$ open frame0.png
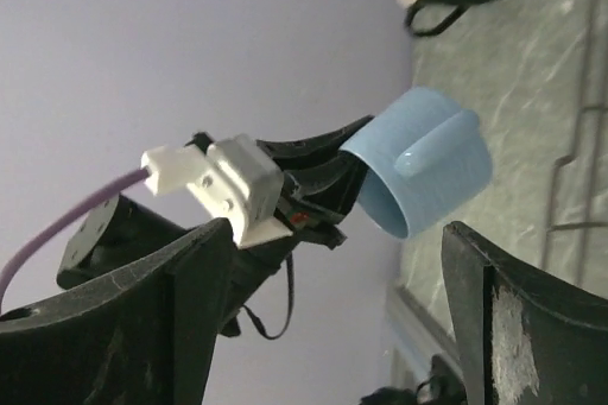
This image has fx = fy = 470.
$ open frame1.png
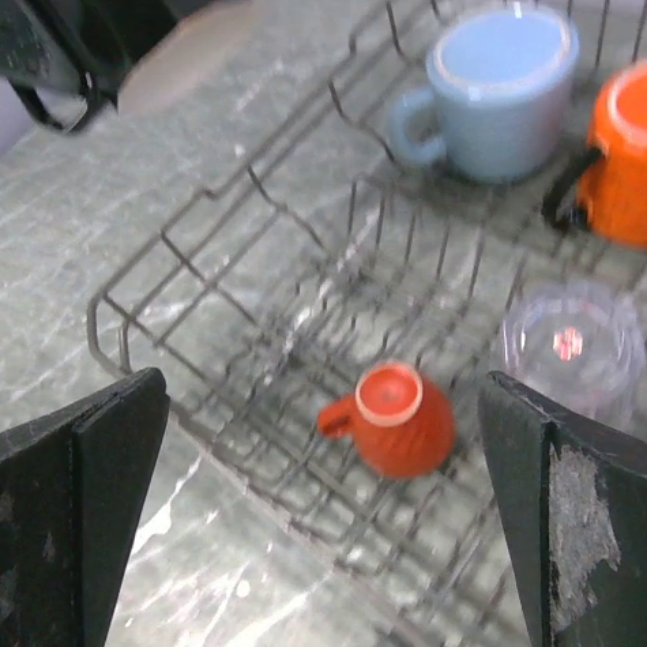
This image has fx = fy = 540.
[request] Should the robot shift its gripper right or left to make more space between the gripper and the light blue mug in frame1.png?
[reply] left
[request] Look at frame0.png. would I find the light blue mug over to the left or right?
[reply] right
